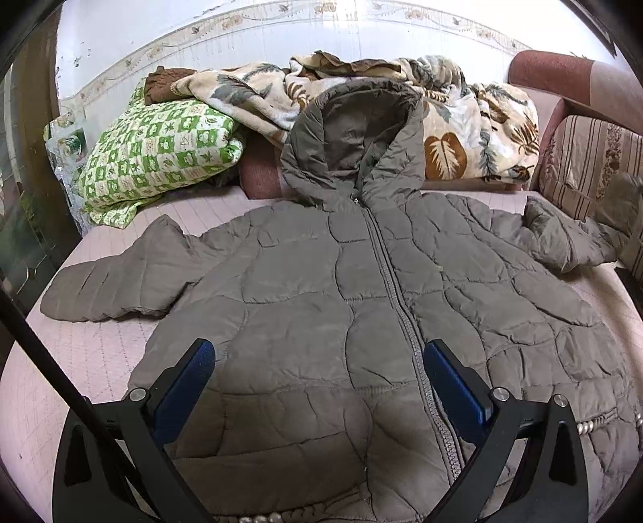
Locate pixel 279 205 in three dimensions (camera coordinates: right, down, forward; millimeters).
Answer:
(-69, -107, 406)

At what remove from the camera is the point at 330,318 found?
211mm

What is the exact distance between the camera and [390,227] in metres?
0.335

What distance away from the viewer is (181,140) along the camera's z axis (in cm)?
38.2

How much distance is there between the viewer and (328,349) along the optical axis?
0.615 feet

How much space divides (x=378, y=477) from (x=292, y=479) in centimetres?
5.1

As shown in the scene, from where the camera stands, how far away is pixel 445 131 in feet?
1.484

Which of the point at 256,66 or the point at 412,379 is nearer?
the point at 412,379

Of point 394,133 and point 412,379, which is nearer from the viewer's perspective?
point 412,379

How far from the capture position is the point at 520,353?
156 mm

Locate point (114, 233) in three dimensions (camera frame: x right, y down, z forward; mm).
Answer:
(-497, -84, 441)

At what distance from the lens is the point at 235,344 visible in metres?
0.192

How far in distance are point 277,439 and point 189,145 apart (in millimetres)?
489

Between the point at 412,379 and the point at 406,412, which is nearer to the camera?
the point at 406,412

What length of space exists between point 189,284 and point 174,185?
346 mm

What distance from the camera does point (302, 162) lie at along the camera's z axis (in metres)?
0.390

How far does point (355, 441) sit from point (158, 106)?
28.41 inches
